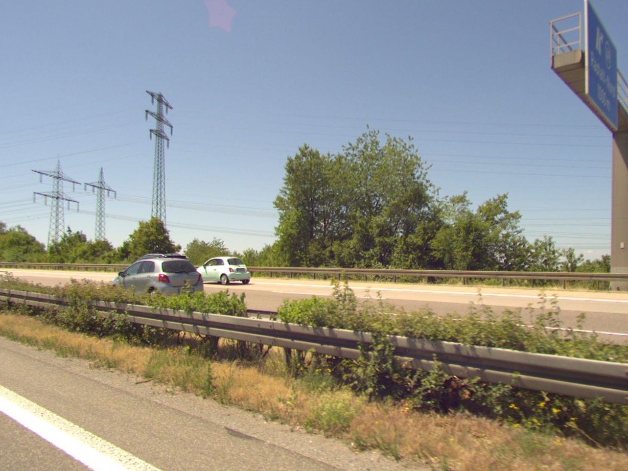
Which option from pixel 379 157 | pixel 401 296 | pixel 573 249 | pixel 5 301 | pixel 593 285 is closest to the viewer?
pixel 5 301

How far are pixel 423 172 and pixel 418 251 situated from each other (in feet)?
16.9

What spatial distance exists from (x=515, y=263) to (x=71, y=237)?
2289 inches

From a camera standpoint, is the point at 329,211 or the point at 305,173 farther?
the point at 329,211

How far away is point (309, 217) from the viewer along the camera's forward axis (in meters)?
35.5

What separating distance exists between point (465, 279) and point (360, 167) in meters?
11.2

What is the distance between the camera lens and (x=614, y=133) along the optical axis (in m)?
20.4

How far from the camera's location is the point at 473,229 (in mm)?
27279

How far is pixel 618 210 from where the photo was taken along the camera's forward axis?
20.1 m

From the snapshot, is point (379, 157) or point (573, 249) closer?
point (573, 249)

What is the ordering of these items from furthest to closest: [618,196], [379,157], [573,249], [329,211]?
[329,211] → [379,157] → [573,249] → [618,196]

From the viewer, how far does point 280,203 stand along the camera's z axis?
3869cm

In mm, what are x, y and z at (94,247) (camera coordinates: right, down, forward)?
(-26657, 1516, 60089)

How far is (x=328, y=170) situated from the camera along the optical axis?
35.8 meters

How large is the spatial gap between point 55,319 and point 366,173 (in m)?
25.7

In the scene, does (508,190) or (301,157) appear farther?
(301,157)

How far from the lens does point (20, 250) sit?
2838 inches

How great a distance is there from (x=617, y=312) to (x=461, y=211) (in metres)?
16.0

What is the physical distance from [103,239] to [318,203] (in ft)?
121

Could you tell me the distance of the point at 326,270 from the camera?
96.7 ft

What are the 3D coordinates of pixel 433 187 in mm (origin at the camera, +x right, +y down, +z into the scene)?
(8256, -3219, 33432)

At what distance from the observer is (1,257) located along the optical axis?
51.8 meters

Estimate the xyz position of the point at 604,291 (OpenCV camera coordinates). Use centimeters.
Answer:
(1143, 212, 1885)
